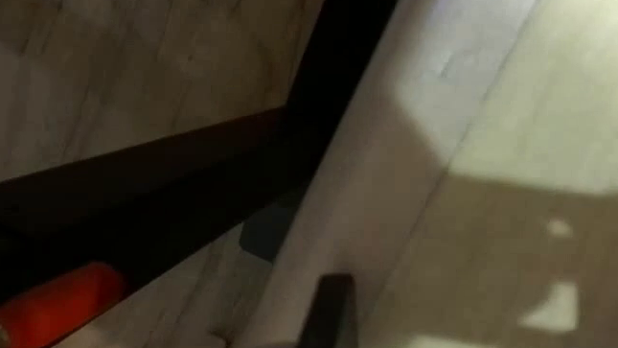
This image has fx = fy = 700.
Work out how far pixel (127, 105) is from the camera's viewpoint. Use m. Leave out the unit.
0.903
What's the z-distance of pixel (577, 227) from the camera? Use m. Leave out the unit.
0.136
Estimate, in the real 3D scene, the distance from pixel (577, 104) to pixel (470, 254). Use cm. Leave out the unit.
3.7
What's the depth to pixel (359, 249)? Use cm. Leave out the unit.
15.0
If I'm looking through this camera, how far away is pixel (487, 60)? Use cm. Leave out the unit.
13.6
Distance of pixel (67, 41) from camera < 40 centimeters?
no
